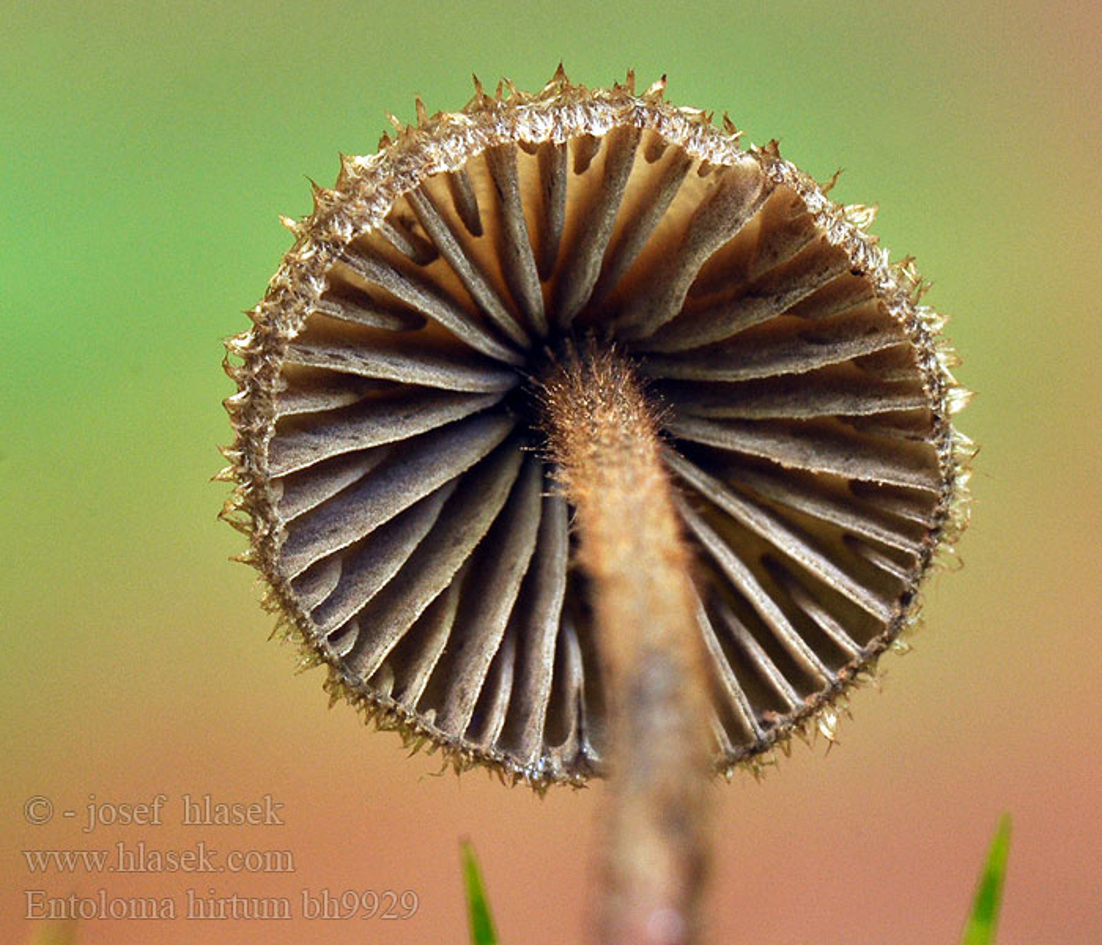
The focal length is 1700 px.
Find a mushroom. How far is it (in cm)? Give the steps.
Position in the image: (468, 424)
Edges: (229, 399), (965, 449)
Apparent span = √((965 - 229)² + (449 - 399)²) = 738 px
True span ≈ 1.8 cm
Depth = focal length · true span / apparent span = 1700 · 1.8 / 738 = 4.1 cm
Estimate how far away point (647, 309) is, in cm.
4.2
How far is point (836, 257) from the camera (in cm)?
3.9
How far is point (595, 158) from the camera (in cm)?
3.8
